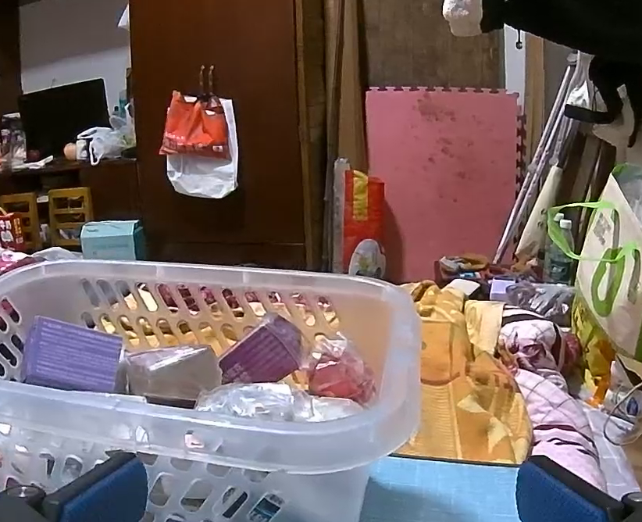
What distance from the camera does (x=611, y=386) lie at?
38.22 inches

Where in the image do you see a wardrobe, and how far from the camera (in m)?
[201,143], 2.429 m

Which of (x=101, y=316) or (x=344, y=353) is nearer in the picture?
(x=344, y=353)

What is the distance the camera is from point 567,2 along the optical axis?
1055 millimetres

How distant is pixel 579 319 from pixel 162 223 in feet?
6.576

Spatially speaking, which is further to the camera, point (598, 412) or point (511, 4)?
point (511, 4)

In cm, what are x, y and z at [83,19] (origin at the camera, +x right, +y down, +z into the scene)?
(-133.8, -139.0, 292.2)

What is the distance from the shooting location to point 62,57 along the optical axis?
9.904ft

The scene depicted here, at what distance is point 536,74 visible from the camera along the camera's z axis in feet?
8.513

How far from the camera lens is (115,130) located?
8.905 ft

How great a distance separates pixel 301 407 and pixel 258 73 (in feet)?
7.572

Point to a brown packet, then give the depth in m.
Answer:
(173,373), 0.306 m

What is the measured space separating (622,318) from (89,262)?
32.03 inches

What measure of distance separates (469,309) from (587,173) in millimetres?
690

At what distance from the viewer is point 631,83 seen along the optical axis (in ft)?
3.733

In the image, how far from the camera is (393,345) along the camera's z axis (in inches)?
11.71

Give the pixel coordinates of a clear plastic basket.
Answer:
[388,362]

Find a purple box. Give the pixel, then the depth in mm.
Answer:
[72,355], 303 mm

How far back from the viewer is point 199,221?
260.6cm

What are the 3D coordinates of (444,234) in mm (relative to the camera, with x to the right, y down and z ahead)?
(599, -136, 2802)

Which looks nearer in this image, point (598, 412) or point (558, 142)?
point (598, 412)
